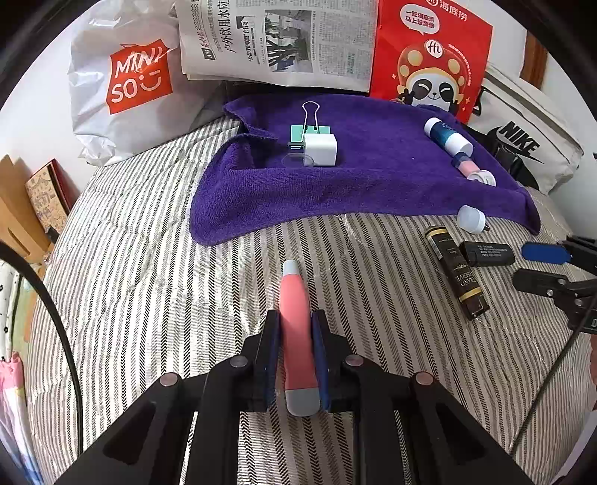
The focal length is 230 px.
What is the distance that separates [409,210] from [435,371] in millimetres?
126

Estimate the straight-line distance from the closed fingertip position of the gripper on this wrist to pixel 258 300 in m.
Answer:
0.023

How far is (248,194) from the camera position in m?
0.146

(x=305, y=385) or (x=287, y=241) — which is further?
(x=287, y=241)

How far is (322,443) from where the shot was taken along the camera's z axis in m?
0.088

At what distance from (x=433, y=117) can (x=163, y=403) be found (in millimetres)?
440

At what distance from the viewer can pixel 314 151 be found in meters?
0.185

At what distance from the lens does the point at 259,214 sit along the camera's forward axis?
6.28 inches

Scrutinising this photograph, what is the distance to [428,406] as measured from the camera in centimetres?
5.0

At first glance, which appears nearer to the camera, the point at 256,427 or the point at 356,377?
the point at 356,377

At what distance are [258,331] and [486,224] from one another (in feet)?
0.777

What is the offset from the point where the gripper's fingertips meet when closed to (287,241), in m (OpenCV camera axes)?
(-0.004, -0.046, 0.027)

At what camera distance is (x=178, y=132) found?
9.96 inches

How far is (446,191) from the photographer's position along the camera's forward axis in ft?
0.512

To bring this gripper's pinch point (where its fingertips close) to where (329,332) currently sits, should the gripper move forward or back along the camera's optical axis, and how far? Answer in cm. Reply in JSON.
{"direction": "back", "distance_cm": 3.4}

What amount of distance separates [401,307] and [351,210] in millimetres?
83

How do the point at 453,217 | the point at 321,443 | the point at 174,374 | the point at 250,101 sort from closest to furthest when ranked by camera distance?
the point at 174,374
the point at 321,443
the point at 453,217
the point at 250,101

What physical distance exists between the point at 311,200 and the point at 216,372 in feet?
0.421

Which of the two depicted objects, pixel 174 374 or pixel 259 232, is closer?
pixel 174 374

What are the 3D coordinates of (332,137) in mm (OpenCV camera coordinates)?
(35, -112, 187)

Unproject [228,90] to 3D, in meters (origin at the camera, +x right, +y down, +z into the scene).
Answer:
(-0.095, -0.246, 0.258)

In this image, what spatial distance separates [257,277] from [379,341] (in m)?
0.083

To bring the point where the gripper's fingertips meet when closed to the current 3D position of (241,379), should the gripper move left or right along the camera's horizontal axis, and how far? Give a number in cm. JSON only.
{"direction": "left", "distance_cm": 1.8}

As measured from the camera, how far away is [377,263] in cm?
15.0

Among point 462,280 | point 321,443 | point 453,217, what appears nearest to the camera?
point 321,443

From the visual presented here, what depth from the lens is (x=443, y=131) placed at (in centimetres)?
23.1

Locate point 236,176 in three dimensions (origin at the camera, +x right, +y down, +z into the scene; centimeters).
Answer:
(-3.8, -5.5, 14.1)
